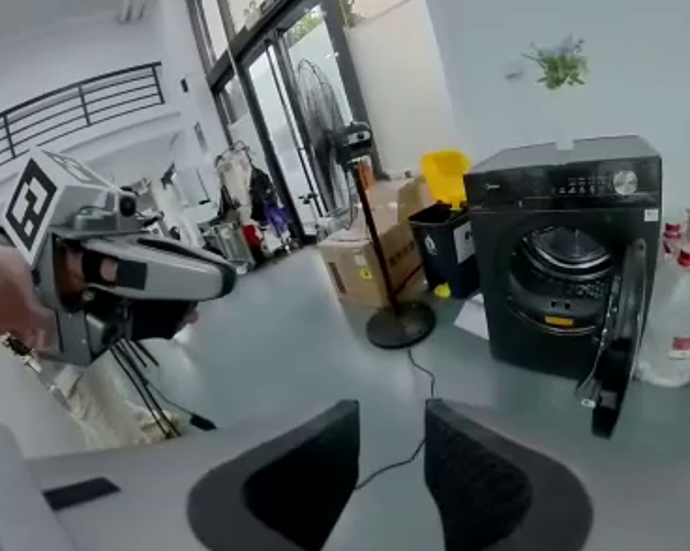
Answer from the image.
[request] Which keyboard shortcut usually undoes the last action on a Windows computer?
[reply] Ctrl+Z
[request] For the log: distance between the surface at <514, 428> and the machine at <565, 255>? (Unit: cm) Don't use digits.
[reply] ninety-seven centimetres
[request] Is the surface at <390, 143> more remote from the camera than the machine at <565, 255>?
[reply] yes
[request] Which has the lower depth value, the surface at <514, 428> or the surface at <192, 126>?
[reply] the surface at <514, 428>
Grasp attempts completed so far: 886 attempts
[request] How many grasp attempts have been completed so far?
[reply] 886 grasp attempts have been completed so far.
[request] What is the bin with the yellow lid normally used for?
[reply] It is normally used for holding rubbish.
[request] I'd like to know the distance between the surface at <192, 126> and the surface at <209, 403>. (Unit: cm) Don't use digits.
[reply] four hundred seventeen centimetres
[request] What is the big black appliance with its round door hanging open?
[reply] It is a front-loading laundry machine, such as a washer or dryer.
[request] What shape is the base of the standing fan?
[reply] The base of the fan is a round disc.
